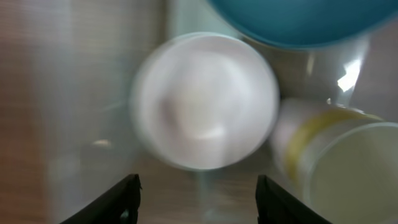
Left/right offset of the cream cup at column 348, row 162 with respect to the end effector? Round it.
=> Maybe 9 centimetres right.
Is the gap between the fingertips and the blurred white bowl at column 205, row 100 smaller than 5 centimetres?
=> no
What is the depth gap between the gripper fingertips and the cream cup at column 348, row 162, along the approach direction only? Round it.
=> Approximately 2 centimetres.
